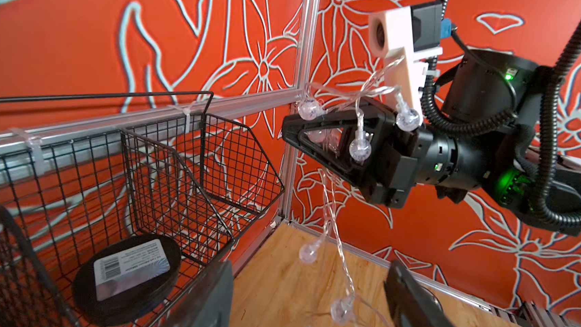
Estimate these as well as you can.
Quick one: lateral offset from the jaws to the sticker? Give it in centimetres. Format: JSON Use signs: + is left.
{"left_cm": 17.2}

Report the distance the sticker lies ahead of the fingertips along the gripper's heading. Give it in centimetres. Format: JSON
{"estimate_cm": 8.3}

